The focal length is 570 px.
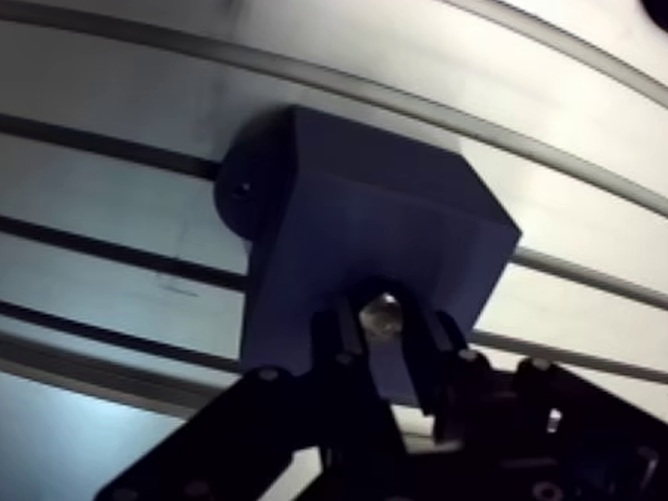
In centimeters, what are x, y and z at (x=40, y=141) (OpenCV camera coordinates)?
(-12.5, -4.8, 21.7)

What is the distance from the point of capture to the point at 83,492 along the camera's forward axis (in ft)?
1.019

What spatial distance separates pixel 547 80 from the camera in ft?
0.732

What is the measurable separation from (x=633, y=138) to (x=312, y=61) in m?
0.153

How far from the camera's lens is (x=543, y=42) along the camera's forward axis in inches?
8.69

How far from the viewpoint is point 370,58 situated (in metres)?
0.214

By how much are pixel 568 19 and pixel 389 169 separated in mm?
111

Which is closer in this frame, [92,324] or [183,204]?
[183,204]

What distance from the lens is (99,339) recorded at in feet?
0.887

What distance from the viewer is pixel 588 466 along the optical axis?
116 mm

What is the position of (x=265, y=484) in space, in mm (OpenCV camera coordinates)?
(-15, 55, 125)

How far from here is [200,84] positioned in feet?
0.698

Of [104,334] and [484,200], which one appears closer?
[484,200]

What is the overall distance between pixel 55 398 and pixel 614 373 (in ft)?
1.063

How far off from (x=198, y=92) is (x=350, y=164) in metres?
0.079

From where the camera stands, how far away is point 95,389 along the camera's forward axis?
0.892 ft

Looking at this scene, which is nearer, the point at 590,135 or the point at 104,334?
the point at 590,135

